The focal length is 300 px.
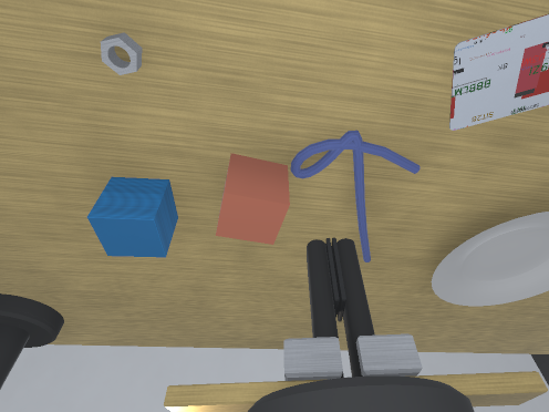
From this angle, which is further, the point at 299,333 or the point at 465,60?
the point at 299,333

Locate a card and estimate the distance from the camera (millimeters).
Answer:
(540, 60), 157 millimeters

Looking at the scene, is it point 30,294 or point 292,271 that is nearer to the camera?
point 292,271

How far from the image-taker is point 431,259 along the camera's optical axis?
0.939ft

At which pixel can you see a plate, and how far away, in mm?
[522,257], 278 mm

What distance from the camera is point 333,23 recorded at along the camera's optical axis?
147 millimetres

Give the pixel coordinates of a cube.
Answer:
(254, 199)

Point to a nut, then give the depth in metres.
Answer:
(113, 57), 0.156 metres

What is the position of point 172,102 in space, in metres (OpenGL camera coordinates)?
(-0.059, 0.059, -0.177)

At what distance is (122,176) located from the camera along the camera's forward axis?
0.215 metres

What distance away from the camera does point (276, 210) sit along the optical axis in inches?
7.23

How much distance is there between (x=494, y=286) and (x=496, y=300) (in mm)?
21

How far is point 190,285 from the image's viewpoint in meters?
0.314

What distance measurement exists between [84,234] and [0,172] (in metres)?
0.070

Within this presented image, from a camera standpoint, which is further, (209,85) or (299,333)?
(299,333)

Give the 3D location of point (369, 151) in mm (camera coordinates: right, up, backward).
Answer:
(61, 35, -191)

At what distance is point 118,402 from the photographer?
557 millimetres

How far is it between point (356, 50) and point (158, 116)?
0.388ft

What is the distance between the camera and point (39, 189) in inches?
8.83

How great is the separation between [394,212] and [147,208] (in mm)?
182

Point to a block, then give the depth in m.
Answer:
(135, 217), 0.190 m

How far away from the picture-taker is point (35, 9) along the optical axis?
146mm
